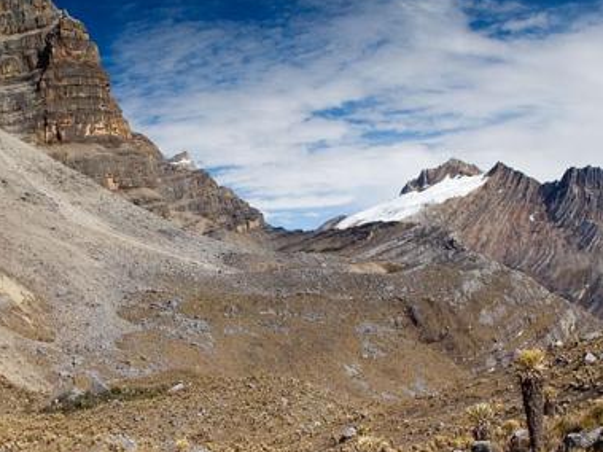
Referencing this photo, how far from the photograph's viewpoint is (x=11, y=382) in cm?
5519

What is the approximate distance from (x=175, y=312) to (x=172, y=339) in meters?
6.17

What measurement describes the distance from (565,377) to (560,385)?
842mm

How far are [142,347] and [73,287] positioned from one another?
12.6 m

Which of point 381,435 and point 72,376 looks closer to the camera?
point 381,435

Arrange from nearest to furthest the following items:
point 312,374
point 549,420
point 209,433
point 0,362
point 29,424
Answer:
point 549,420, point 209,433, point 29,424, point 0,362, point 312,374

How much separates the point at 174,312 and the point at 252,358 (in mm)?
9547

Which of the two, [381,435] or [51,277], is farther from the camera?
[51,277]

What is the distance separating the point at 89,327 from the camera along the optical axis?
70809 mm

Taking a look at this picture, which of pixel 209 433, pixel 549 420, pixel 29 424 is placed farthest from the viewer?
pixel 29 424

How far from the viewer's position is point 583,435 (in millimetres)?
13608

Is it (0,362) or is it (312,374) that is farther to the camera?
(312,374)

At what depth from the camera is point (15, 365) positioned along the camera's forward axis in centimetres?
5887

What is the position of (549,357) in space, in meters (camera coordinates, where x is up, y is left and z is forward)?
(-4.35, -8.19, 27.27)

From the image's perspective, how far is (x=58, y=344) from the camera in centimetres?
6577

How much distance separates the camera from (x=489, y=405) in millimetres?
20417

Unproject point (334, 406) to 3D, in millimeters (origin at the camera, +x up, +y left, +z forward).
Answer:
(-7859, -1448, 35740)

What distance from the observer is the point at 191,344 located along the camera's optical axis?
72.0 meters

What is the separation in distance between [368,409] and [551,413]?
12873mm

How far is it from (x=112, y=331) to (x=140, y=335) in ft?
8.01

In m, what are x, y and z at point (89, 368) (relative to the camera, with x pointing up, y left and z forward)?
(-10.79, 15.97, 62.28)

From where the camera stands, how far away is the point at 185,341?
72197 millimetres

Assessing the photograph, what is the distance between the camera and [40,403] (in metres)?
49.3
